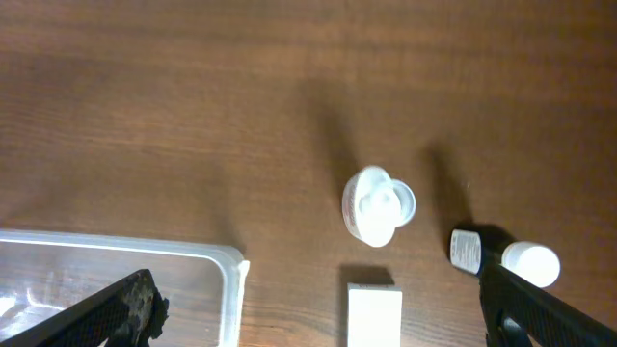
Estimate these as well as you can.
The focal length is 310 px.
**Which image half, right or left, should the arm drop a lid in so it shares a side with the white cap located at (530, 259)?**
right

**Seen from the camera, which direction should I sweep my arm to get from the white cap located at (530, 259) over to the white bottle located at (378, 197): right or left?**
left

